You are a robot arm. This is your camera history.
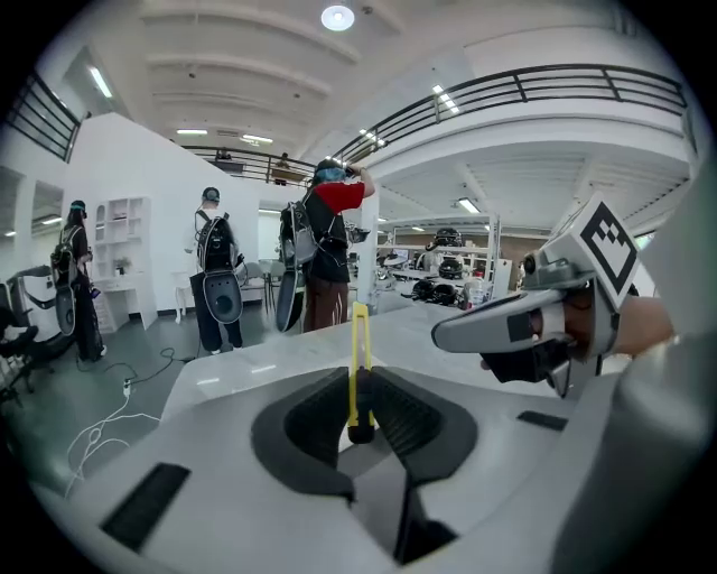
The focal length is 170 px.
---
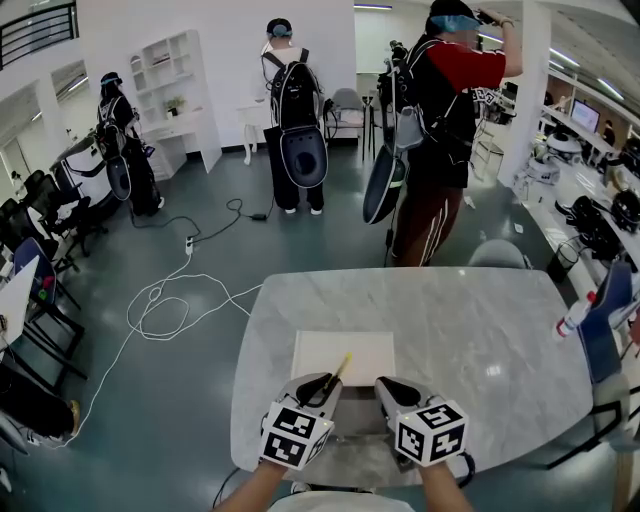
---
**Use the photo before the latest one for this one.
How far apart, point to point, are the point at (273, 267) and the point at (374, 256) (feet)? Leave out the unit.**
6.4

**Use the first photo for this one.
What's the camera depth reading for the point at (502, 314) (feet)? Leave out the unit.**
0.3

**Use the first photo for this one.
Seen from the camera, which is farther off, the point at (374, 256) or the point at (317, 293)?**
point at (374, 256)

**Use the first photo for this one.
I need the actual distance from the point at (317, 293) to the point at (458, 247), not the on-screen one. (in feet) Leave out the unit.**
6.1

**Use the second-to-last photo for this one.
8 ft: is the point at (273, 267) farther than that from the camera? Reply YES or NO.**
YES

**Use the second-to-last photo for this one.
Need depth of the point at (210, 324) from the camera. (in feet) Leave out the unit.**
4.4

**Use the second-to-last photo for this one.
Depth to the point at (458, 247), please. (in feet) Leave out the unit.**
6.5

